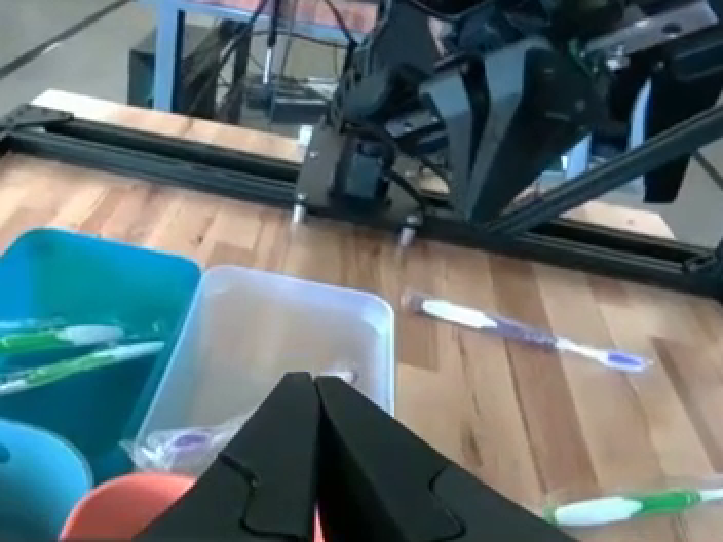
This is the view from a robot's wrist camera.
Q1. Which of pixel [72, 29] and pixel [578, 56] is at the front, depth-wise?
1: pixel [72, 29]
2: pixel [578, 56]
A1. 2

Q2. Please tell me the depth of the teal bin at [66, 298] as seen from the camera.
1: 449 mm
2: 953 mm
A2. 1

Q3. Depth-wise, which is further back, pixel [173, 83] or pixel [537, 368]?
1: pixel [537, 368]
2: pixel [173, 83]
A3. 2

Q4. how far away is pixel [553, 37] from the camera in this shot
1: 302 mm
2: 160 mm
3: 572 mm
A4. 1

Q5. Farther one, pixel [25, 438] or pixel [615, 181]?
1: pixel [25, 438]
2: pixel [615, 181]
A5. 2

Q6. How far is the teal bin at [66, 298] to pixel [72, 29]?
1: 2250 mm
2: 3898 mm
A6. 2

